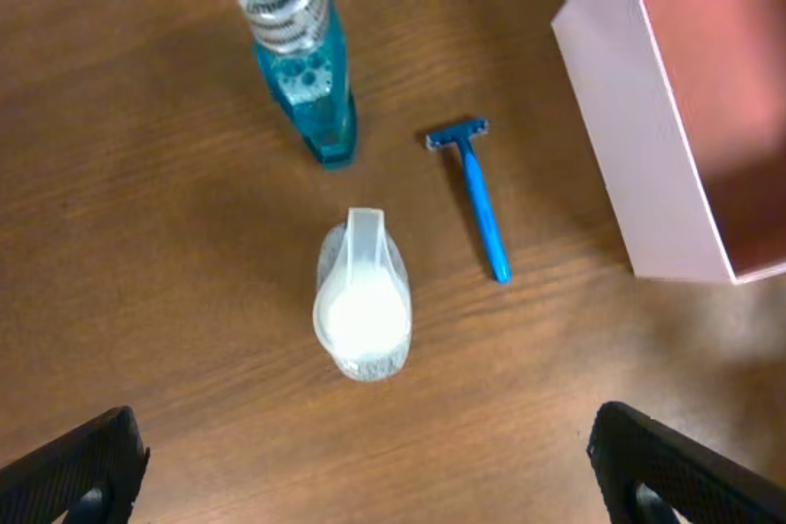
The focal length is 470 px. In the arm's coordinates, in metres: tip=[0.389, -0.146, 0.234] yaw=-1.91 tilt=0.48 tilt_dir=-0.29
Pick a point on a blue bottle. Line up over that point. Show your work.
Blue bottle: pixel (304, 80)
Spot straight below the gripper: (374, 359)
Gap right in the picture ≈ -0.032 m
Gap up in the picture ≈ 0.114 m
Picture right, in the arm's axes = (cos(yaw), sin(yaw)) = (cos(-1.91), sin(-1.91)) = (-0.333, -0.943)
Picture up, in the arm's axes = (-sin(yaw), cos(yaw)) = (0.943, -0.333)
Move = gap right × picture right + gap up × picture up = -0.032 × (-0.333, -0.943) + 0.114 × (0.943, -0.333) = (0.118, -0.008) m
Goal = tip + move = (0.389, -0.146) + (0.118, -0.008) = (0.507, -0.154) m
Length of the move = √(0.118² + (-0.008)²) = 0.118 m
Lined up before the move (within 0.02 m)? 0.118 ≥ 0.02, so no
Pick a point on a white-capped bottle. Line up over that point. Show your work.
White-capped bottle: pixel (363, 303)
Spot straight below the gripper: (374, 359)
Gap right in the picture ≈ -0.004 m
Gap up in the picture ≈ 0.021 m
Picture right, in the arm's axes = (cos(yaw), sin(yaw)) = (cos(-1.91), sin(-1.91)) = (-0.333, -0.943)
Picture up, in the arm's axes = (-sin(yaw), cos(yaw)) = (0.943, -0.333)
Move = gap right × picture right + gap up × picture up = -0.004 × (-0.333, -0.943) + 0.021 × (0.943, -0.333) = (0.021, -0.003) m
Goal = tip + move = (0.389, -0.146) + (0.021, -0.003) = (0.410, -0.149) m
Length of the move = √(0.021² + (-0.003)²) = 0.021 m
Lined up before the move (within 0.02 m)? 0.021 ≥ 0.02, so no
